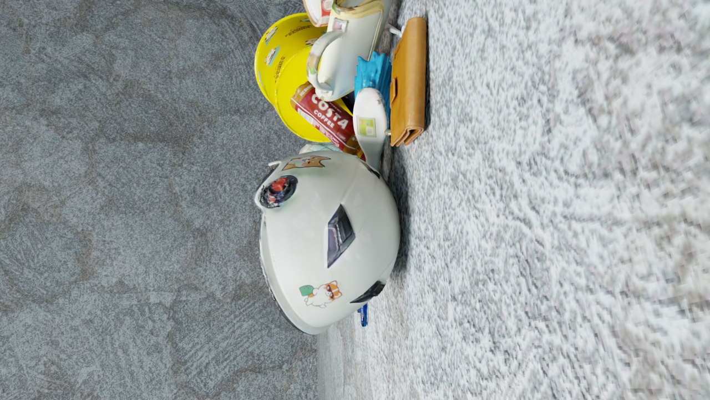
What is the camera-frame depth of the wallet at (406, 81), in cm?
62.6
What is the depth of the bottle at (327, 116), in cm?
87.3
